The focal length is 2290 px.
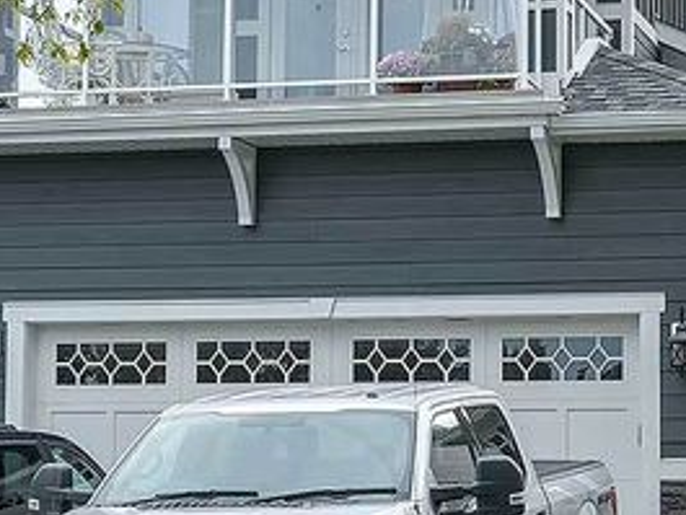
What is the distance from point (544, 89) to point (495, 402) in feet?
15.0

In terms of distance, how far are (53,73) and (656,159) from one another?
495 cm

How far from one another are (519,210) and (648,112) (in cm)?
139

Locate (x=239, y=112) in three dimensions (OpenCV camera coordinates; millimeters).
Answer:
(-811, -1137, 17970)

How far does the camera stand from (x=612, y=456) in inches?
697

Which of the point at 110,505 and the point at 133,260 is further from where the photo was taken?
the point at 133,260

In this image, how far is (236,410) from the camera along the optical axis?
40.7 feet

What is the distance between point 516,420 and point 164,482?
6330 millimetres

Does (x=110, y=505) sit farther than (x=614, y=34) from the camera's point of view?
No

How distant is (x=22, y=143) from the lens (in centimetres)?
1878

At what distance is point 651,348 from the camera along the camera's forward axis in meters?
17.6

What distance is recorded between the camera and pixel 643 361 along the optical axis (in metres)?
17.6

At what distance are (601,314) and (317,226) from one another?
2.45 metres

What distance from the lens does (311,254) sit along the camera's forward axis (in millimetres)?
18543

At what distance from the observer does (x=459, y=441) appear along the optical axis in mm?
12502

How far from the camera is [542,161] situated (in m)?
17.5

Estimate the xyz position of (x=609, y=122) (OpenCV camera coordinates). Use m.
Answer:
(2.01, -1.02, 17.25)

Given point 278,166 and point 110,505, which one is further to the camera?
point 278,166

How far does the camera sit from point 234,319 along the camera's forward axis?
18.7m

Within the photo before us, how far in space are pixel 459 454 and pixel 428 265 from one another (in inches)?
232

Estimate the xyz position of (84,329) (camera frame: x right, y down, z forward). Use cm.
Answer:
(-216, 60, 1923)
